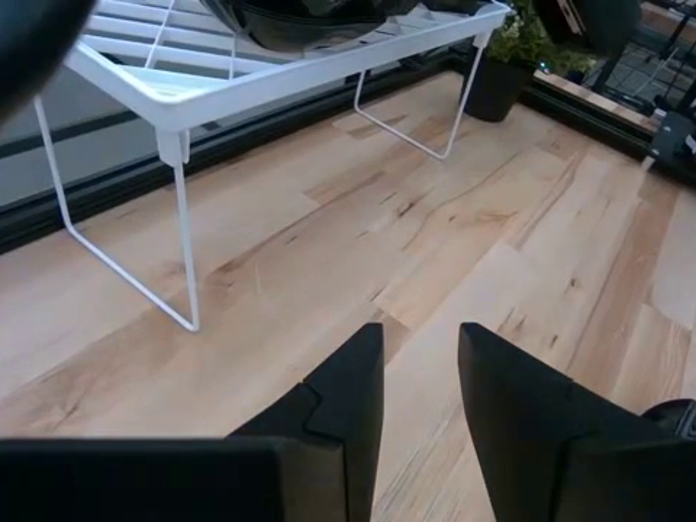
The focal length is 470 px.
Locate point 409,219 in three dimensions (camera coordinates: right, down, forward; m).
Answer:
(0.055, -0.036, 0.412)

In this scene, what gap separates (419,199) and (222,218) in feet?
0.584

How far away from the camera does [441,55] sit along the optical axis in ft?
2.219

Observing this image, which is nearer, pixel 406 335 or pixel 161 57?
pixel 161 57

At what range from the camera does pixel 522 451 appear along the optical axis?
0.069 metres

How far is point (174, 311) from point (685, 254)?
47.9 centimetres

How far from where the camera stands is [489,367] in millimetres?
82

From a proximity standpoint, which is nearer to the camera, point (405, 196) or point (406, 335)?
point (406, 335)

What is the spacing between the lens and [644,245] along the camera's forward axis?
0.451 meters

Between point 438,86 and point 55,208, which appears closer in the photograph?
point 55,208

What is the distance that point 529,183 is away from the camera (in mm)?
498

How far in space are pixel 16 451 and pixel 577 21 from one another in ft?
0.914

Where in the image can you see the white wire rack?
[190, 65]

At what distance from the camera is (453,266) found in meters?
0.379

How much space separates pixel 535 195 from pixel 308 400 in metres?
0.470

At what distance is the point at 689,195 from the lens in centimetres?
55.0

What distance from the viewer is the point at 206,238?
353 mm

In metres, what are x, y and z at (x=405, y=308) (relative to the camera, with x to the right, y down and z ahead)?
(0.042, 0.034, 0.337)
